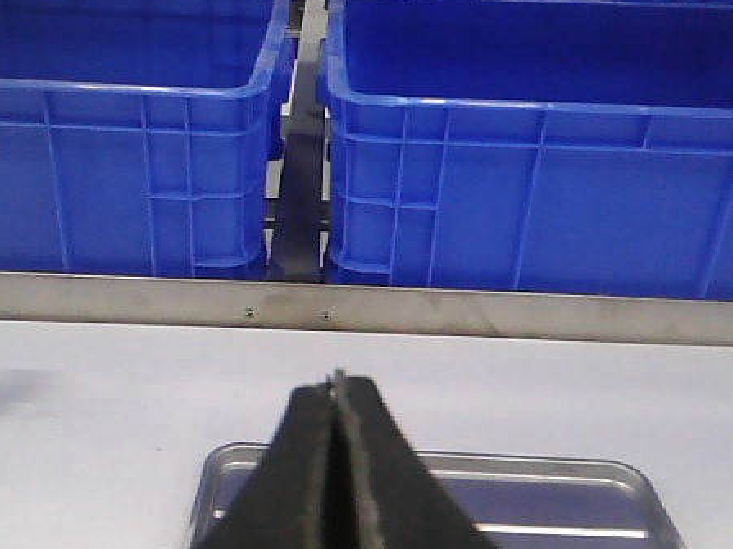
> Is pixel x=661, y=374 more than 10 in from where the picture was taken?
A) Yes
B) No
A
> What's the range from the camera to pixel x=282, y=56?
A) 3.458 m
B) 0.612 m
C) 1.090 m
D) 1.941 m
B
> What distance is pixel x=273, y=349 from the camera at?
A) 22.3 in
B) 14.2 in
A
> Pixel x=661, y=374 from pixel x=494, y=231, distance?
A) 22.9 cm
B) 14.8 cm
B
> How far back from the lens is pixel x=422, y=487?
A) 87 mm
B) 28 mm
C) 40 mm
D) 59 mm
A
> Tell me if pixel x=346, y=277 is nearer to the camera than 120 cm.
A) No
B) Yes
B
